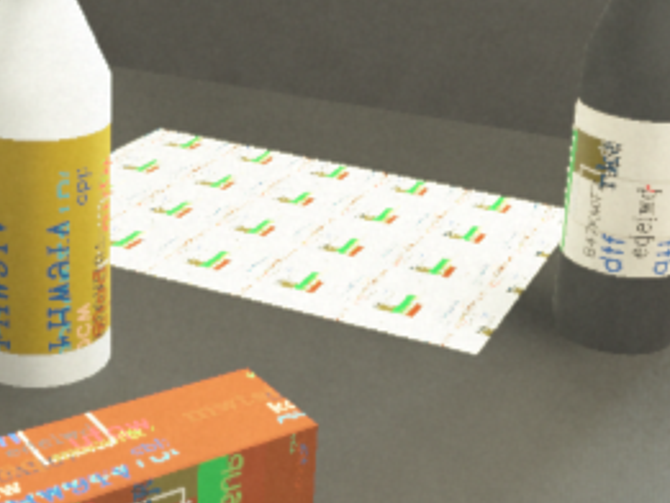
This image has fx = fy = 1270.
Between the bottle at (640,127) and the spot at (432,201), the one that lies farther from the camera is the spot at (432,201).
Of the spot at (155,286) and the spot at (481,206), the lower depth value goes to the spot at (155,286).
The depth of the spot at (222,440) is 44.6 cm.
The distance between the camera and the spot at (101,191) comes out to 53.4 cm.
